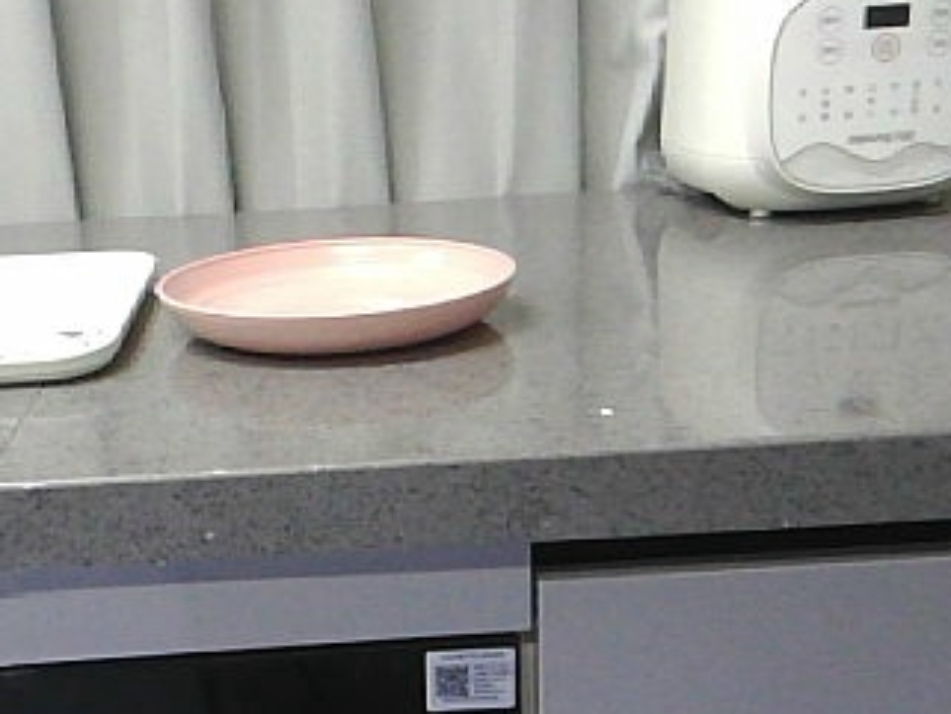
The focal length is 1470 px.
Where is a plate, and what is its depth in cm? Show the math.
Position in the image: (300, 285)
Endpoints: (158, 296), (505, 296)
Size in the image = 505 − 158 = 347 px
True size ≈ 19.1 cm
Depth = focal length × true size / size in the image = 1470 × 19.1 / 347 = 80.9 cm
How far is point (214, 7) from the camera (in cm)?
116.2
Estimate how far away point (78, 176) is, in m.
1.203
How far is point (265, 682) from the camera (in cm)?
65.5
